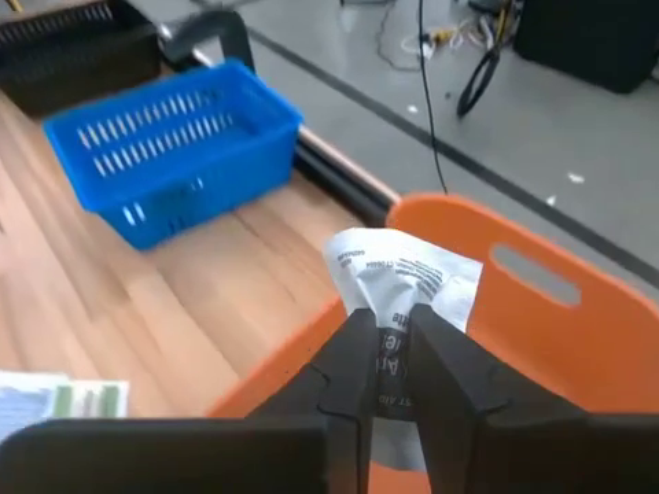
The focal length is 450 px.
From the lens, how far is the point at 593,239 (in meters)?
1.389

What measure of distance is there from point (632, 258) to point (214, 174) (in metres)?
1.450

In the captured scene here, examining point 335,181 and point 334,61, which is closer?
point 335,181

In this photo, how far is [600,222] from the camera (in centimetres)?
143.3

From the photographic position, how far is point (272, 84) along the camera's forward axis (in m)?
2.120

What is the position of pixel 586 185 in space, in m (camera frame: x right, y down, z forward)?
(0.929, -0.220, 1.553)

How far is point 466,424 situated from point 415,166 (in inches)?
65.61

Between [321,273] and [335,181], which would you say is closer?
[321,273]

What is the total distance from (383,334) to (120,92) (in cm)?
44.6

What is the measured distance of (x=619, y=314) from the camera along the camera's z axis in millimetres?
185

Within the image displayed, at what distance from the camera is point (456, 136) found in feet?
5.819

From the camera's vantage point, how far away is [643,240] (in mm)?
1376

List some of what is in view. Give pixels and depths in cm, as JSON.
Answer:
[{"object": "blue bin", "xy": [173, 144], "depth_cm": 37.8}, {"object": "crumpled white packet", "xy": [405, 281], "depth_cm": 10.8}, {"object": "orange bin", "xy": [574, 323], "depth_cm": 20.5}]

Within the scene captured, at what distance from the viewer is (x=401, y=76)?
2.106 meters

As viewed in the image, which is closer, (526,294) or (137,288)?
(526,294)

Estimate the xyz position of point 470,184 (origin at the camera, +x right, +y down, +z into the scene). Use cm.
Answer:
(51.0, -22.5, 158.4)

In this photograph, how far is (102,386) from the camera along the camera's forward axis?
0.819 feet

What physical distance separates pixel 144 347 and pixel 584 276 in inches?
9.41
